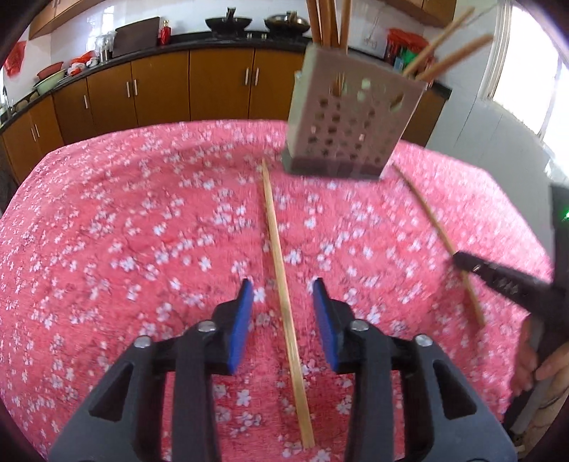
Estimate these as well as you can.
estimated 3D distance, pixel column 348, row 229 to pixel column 125, row 168 (cm) = 26.3
pixel column 145, row 262 observed depth (cm) = 14.1
pixel column 177, row 66 rearward offset from pixel column 257, row 235 (cm) = 70.0
depth reading for pixel column 138, row 97 (cm) = 94.0
range to pixel column 353, row 358 (cm) = 6.3
pixel column 125, row 168 depth from viewpoint (cm) = 20.7
measured distance pixel column 138, row 97 to pixel column 353, row 358 (cm) = 155.0
